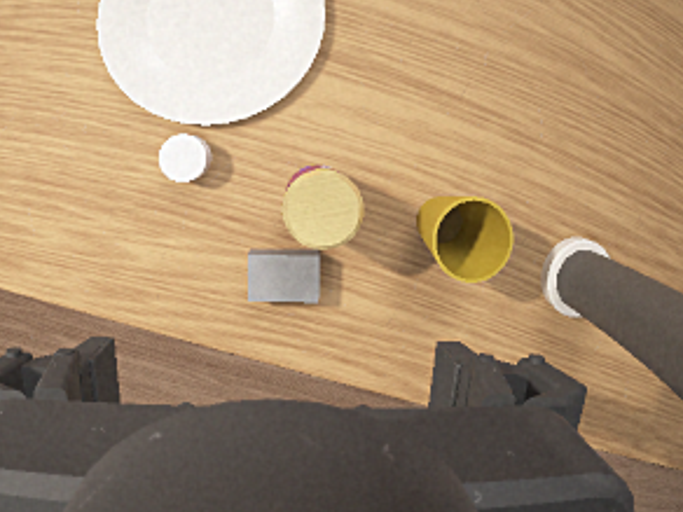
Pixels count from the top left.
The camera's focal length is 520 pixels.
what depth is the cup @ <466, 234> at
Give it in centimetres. 54 cm
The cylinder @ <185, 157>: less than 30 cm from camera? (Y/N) N
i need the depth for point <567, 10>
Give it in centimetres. 52 cm
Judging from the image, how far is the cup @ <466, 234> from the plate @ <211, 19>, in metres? 0.34 m
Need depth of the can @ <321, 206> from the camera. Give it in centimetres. 42 cm
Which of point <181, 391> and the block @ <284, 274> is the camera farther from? point <181, 391>
